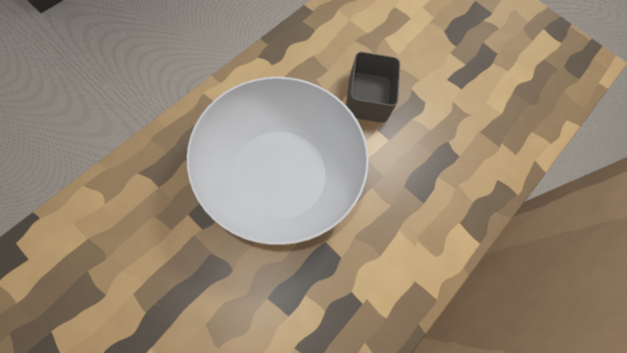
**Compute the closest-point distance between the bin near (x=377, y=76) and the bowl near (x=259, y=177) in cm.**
3.9

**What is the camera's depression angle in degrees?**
70

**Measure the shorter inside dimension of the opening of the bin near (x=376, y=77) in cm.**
7.4

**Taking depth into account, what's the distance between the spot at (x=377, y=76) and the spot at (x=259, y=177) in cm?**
29.0

